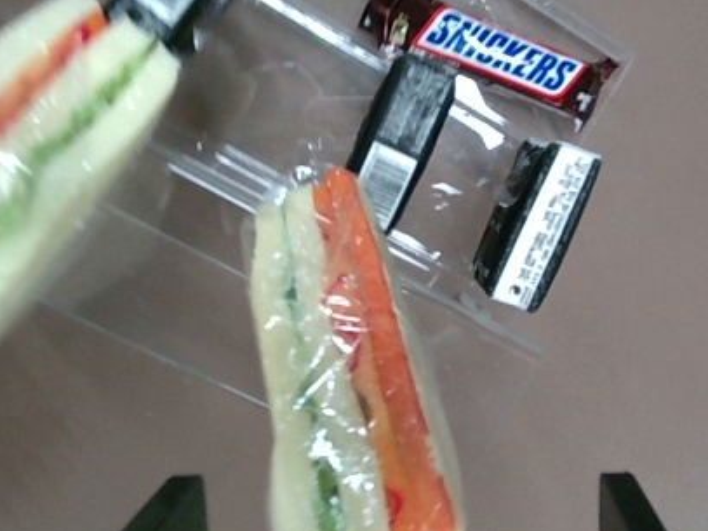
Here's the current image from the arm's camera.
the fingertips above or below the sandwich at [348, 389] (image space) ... Below.
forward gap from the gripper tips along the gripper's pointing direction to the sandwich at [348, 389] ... 5.8 cm.
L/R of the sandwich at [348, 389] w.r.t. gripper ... Left.
